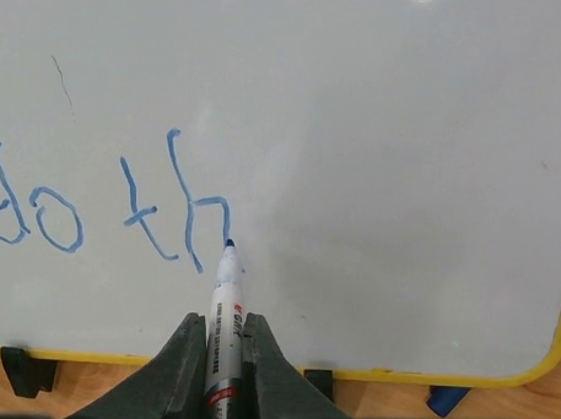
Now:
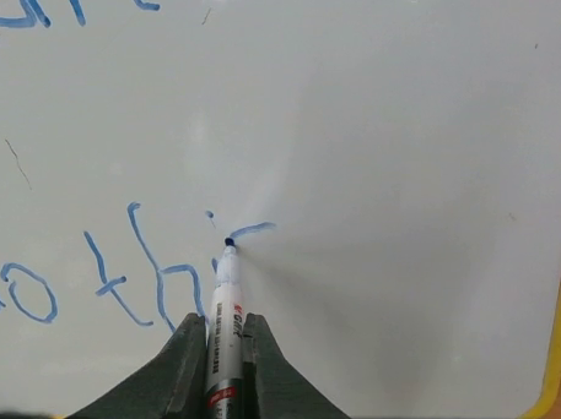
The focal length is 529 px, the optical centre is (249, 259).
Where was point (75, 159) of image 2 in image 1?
[121, 81]
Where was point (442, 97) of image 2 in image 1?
[490, 35]
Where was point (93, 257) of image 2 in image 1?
[126, 185]
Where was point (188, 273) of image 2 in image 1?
[219, 206]
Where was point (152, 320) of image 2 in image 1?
[178, 254]
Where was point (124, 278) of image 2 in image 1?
[155, 209]
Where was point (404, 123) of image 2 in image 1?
[451, 59]
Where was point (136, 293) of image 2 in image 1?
[165, 225]
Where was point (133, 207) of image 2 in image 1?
[173, 134]
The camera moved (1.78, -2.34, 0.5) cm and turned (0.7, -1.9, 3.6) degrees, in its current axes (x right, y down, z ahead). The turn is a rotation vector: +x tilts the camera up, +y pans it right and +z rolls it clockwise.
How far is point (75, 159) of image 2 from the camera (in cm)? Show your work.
Same point in image 1: (121, 81)
Lens distortion: small
With the camera's turn undone = (121, 81) rotated by (-0.7, 1.9, -3.6) degrees = (129, 97)
Disparity in y = 97 - 159 = -62 px
Pixels from centre = 97 - 259 = -162 px
Depth = (focal length * move down - pixels from centre * move ahead) / disparity = (529 * (-2.34) - (-162) * 0.5) / (-62) = (-1237.86 - (-81)) / (-62) = -1156.86 / (-62) = 18.7 cm
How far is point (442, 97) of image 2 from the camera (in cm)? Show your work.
Same point in image 1: (490, 35)
Lens distortion: small
With the camera's turn undone = (490, 35) rotated by (-0.7, 1.9, -3.6) degrees = (496, 24)
Disparity in y = 24 - 97 = -73 px
Pixels from centre = 24 - 259 = -235 px
Depth = (focal length * move down - pixels from centre * move ahead) / disparity = (529 * (-2.34) - (-235) * 0.5) / (-73) = (-1237.86 - (-117.5)) / (-73) = -1120.36 / (-73) = 15.3 cm
